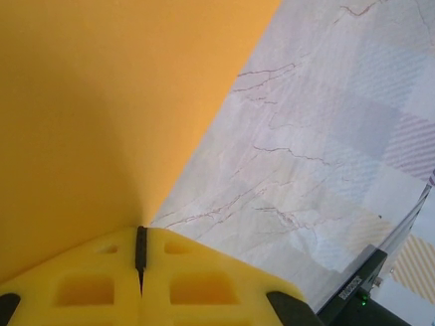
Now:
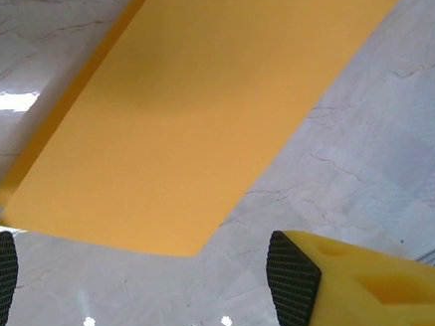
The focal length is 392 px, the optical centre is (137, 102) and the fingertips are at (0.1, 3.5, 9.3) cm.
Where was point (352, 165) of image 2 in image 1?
[314, 147]
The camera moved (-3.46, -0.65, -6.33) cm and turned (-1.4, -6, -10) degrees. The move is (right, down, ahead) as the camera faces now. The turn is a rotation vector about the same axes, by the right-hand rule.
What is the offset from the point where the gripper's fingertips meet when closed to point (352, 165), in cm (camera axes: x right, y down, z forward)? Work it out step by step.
Same point in image 1: (314, 147)
Lens distortion: small
Corrected for the turn = (314, 147) rotated by (1.4, 6, 10) degrees = (355, 175)
Parallax in y = 175 - 165 = 10 px
Pixels from centre = 175 - 102 = 73 px
Depth = (focal length * move down - pixels from centre * move ahead) / parallax = (392 * (-0.65) - 73 * (-6.33)) / 10 = (-254.8 - (-462.09)) / 10 = 207.29 / 10 = 20.7 cm
Right of the camera ~ 11.5 cm
Down from the camera ~ 3.4 cm
Offset = (right, down, depth) - fingertips = (11.5, 3.4, 20.7) - (0.1, 3.5, 9.3) = (11.4, -0.1, 11.4) cm
Would the fingertips close on that exact spot? no
